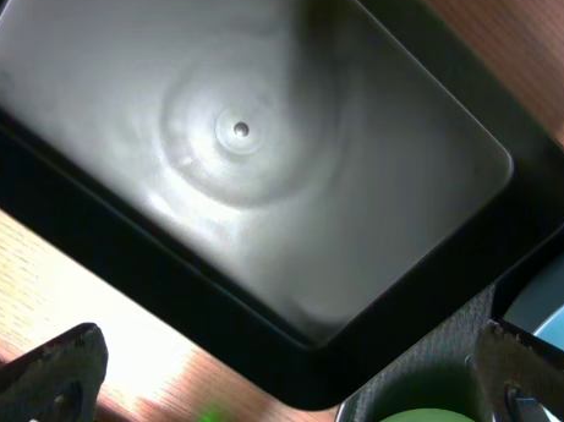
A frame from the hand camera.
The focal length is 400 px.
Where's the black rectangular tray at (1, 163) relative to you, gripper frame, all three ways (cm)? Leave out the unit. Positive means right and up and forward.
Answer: -15.1, 0.0, 12.3
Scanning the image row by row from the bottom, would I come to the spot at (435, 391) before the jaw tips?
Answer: yes
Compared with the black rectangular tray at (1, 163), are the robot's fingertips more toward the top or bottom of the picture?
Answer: bottom
